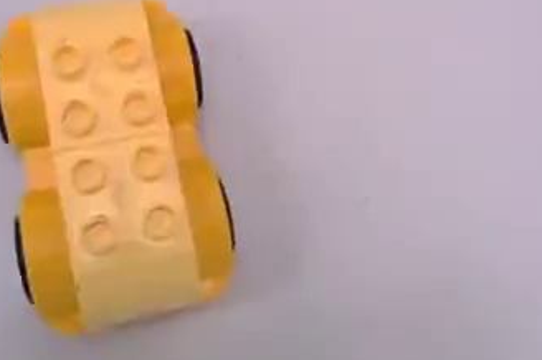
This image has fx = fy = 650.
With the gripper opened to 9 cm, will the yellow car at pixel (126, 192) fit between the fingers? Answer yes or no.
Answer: Yes.
